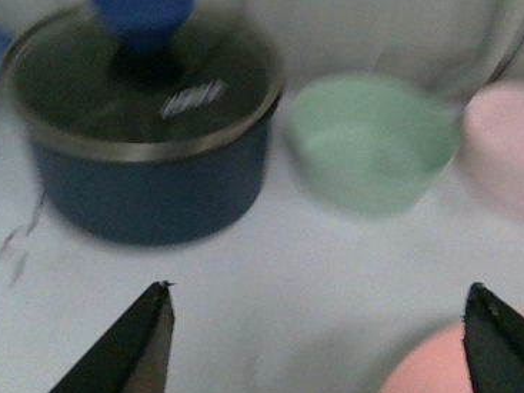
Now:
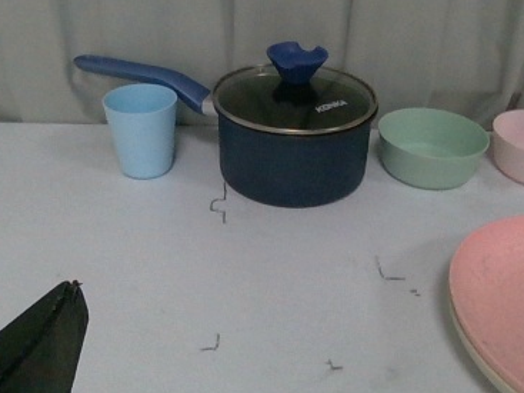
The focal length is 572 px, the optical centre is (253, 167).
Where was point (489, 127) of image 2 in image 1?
[461, 111]
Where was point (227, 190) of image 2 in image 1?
[40, 212]
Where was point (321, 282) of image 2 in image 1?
out of view
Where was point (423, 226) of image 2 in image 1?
[338, 293]
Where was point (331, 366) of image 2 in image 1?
out of view
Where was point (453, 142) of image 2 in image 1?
[404, 133]
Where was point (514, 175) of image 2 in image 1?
[489, 194]
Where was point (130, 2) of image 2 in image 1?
out of view
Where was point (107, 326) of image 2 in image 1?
out of view
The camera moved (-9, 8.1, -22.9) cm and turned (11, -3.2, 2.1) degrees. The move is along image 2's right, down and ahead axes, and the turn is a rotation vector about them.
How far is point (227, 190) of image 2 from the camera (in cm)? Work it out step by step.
Match in image 1: (40, 212)
Lens distortion: small
Without the rotation = (40, 212) rotated by (-11, 3.2, -2.1) degrees = (73, 331)
Shift in x = 73 - 227 = -154 px
Pixels from centre = 73 - 253 = -180 px
Depth = (focal length * move right - pixels from centre * move ahead) / shift = (572 * (-9) - (-180) * (-22.9)) / (-154) = (-5148 - 4122) / (-154) = -9270 / (-154) = 60.2 cm
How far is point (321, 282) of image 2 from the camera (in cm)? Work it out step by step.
Match in image 1: out of view, so can't triangulate
Depth ≈ 48.0 cm
